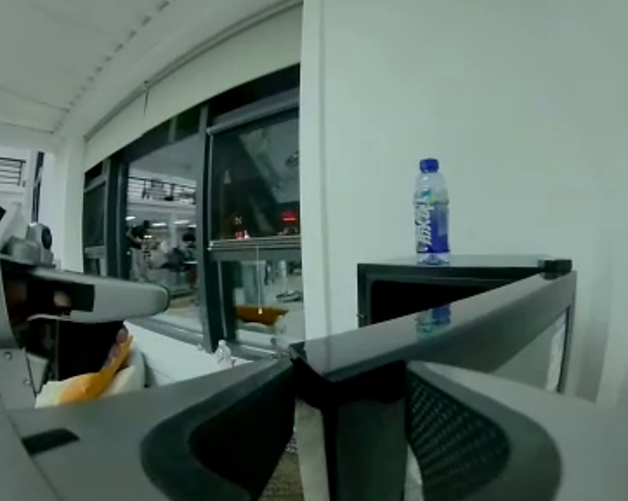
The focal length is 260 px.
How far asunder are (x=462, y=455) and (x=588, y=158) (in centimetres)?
94.2

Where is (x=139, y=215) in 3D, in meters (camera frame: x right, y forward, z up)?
(-1.813, 2.508, 0.336)

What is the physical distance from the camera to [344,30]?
0.903 m

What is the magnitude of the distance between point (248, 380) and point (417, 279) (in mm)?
424

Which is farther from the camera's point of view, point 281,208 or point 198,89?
point 198,89

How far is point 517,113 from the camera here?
1.986 feet

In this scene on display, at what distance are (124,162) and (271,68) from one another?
7.462ft

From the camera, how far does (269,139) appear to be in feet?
4.843

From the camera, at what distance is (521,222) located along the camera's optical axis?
0.629 m

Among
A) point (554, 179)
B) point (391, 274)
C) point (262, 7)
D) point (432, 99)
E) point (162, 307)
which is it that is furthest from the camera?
point (262, 7)

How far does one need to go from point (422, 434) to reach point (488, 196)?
0.804 metres

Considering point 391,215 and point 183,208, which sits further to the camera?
point 183,208

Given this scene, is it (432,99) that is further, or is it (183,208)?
(183,208)

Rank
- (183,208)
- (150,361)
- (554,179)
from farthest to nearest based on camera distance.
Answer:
(183,208), (150,361), (554,179)

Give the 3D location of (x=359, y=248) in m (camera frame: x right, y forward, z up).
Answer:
(0.161, 0.908, 0.006)

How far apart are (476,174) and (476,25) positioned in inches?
23.11

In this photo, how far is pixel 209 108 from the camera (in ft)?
5.441

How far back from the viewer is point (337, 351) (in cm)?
10.6

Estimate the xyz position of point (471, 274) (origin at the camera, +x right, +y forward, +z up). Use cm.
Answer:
(26.2, 39.0, -4.4)

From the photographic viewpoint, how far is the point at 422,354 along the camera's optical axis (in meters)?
0.103

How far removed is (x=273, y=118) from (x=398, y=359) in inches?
63.20

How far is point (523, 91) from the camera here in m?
0.586

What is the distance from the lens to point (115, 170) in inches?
100.99
